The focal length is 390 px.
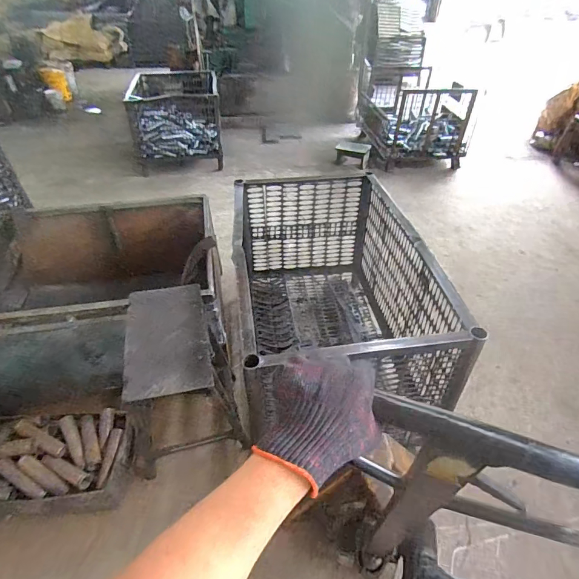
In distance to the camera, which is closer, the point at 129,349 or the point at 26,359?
the point at 129,349

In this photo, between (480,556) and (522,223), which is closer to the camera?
(480,556)

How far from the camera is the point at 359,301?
6.537ft

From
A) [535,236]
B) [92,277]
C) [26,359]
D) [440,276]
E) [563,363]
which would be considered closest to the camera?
[440,276]

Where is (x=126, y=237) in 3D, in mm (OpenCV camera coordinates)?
(-886, -285, 2099)

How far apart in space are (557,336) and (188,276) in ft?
5.85

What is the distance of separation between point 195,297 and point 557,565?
1457mm

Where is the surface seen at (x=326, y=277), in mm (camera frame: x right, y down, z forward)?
(206, -69, 2128)

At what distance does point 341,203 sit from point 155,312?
109.9cm

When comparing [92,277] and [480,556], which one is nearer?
[480,556]

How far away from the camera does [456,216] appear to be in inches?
103.76

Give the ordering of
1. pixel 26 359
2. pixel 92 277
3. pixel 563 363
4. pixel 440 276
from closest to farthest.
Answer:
pixel 440 276 < pixel 26 359 < pixel 563 363 < pixel 92 277

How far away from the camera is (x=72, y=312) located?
1.41 meters

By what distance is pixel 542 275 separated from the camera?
222.9cm

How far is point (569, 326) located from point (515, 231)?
0.72 m

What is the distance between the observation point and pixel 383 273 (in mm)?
1855

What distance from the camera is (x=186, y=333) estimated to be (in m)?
1.17

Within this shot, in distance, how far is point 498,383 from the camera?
1.67 metres

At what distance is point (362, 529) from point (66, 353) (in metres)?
1.22

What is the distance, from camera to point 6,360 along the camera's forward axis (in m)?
1.48

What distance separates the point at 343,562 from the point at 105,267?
5.834 feet

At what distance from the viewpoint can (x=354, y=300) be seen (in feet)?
6.58

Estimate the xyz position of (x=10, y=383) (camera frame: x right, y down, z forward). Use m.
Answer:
(-1.080, 0.365, 1.493)
